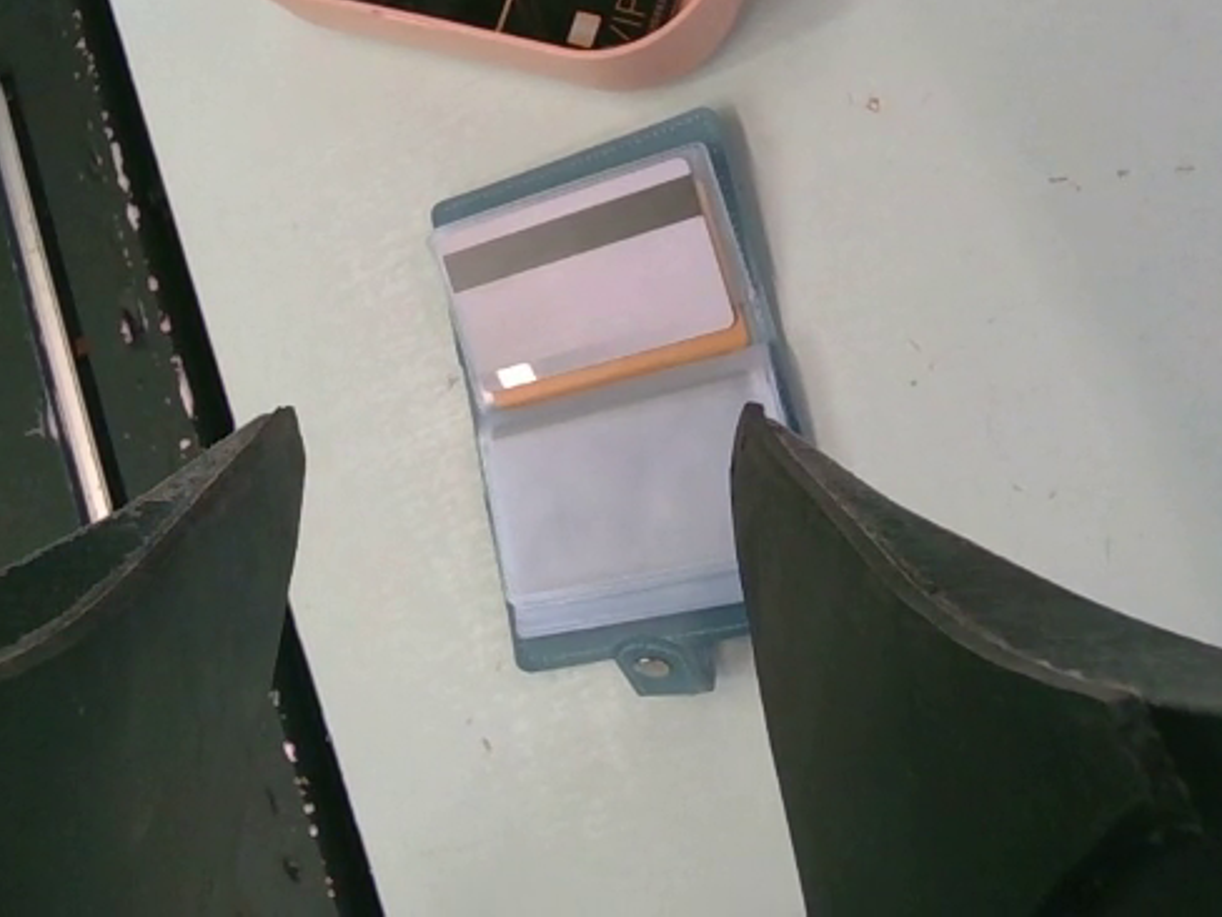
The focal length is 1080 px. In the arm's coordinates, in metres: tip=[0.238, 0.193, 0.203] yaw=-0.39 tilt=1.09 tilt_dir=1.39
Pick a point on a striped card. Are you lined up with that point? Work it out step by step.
Striped card: at (594, 279)
Spot straight below the gripper: (748, 466)
Error right in the image ≈ -0.045 m
Error up in the image ≈ 0.058 m
Image right, in the arm's axes = (cos(yaw), sin(yaw)) = (cos(-0.39), sin(-0.39)) = (0.925, -0.380)
Image up, in the arm's axes = (-sin(yaw), cos(yaw)) = (0.380, 0.925)
Move = error right * image right + error up * image up = -0.045 * (0.925, -0.380) + 0.058 * (0.380, 0.925) = (-0.020, 0.071) m
Goal = tip + move = (0.238, 0.193) + (-0.020, 0.071) = (0.218, 0.264) m
Distance to move = sqrt((-0.020)^2 + 0.071^2) = 0.074 m
Lined up (within 0.02 m)? 0.074 >= 0.02, so no
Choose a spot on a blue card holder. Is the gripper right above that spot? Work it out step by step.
Blue card holder: at (632, 542)
Spot straight below the gripper: (748, 466)
Error right in the image ≈ -0.034 m
Error up in the image ≈ -0.023 m
Image right, in the arm's axes = (cos(yaw), sin(yaw)) = (cos(-0.39), sin(-0.39)) = (0.925, -0.380)
Image up, in the arm's axes = (-sin(yaw), cos(yaw)) = (0.380, 0.925)
Move = error right * image right + error up * image up = -0.034 * (0.925, -0.380) + (-0.023) * (0.380, 0.925) = (-0.040, -0.008) m
Goal = tip + move = (0.238, 0.193) + (-0.040, -0.008) = (0.198, 0.185) m
Distance to move = sqrt((-0.040)^2 + (-0.008)^2) = 0.041 m
Lined up (within 0.02 m)? 0.041 >= 0.02, so no
